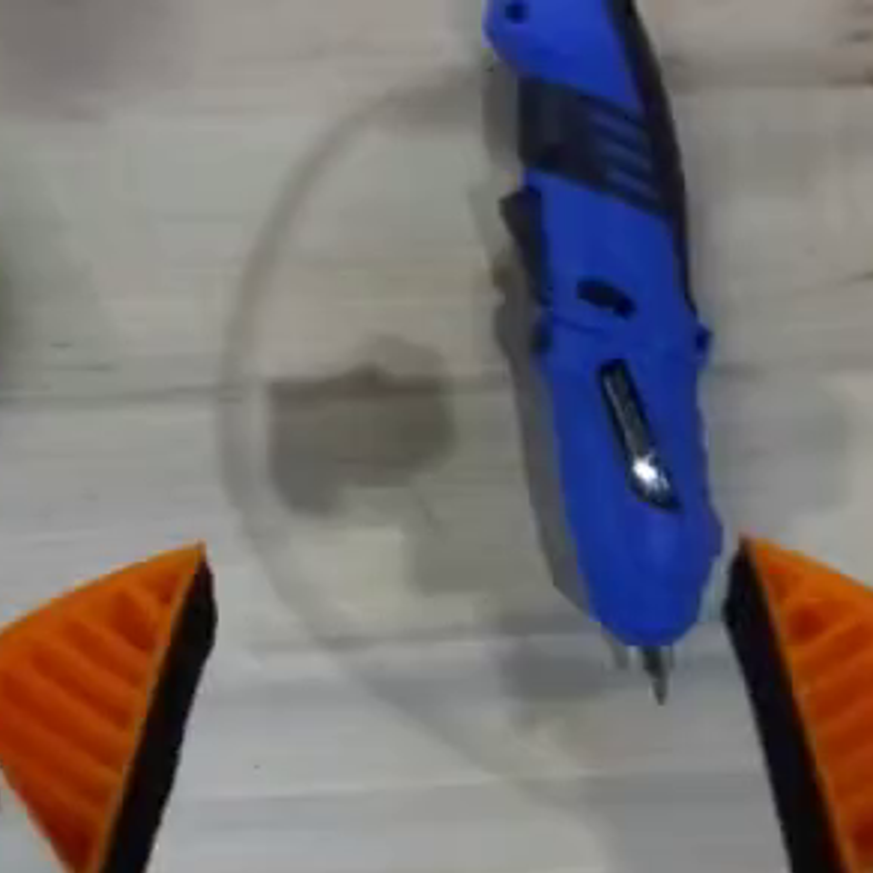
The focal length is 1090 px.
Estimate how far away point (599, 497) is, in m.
0.335
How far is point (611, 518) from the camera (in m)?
0.335
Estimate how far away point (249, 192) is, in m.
0.347
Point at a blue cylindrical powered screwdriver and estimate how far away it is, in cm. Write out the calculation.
Location: (608, 330)
Endpoints: (533, 356), (707, 328)
Apparent size = √((707 − 533)² + (356 − 328)²) = 176 px
True size ≈ 5.3 cm
Distance from the camera = focal length × true size ÷ apparent size = 1090 × 5.3 ÷ 176 = 32.8 cm
